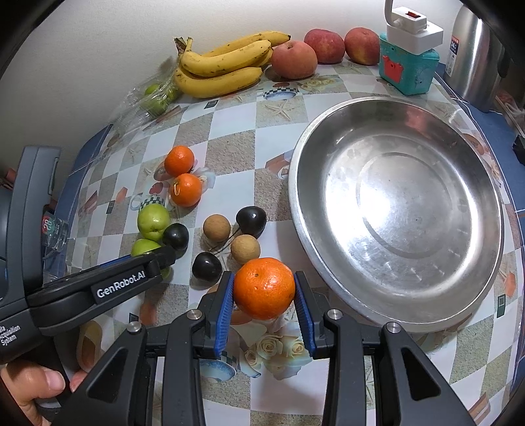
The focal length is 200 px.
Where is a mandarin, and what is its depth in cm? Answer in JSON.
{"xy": [263, 287], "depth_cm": 10.0}
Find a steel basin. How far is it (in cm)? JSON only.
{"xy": [398, 209], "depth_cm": 15.8}
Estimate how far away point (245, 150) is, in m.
0.226
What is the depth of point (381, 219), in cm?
16.0
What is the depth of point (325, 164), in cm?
18.4
